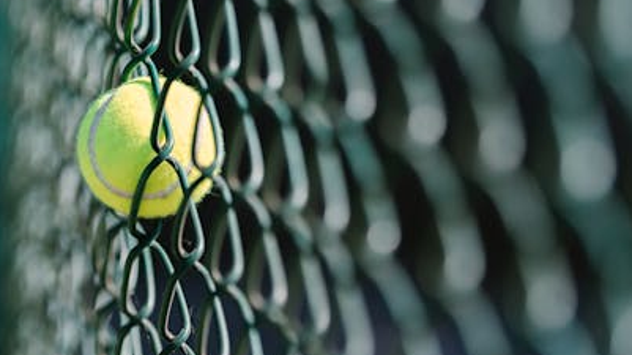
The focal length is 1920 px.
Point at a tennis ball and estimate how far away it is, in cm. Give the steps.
Location: (134, 150)
Endpoints: (78, 156), (221, 136)
Span in pixels = √((221 - 78)² + (156 - 136)²) = 144 px
Real span ≈ 6.7 cm
Distance from the camera = focal length · real span / span in pixels = 1920 · 6.7 / 144 = 89.3 cm
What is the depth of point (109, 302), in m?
1.026
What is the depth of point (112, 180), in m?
0.892
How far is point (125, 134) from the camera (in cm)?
88.0
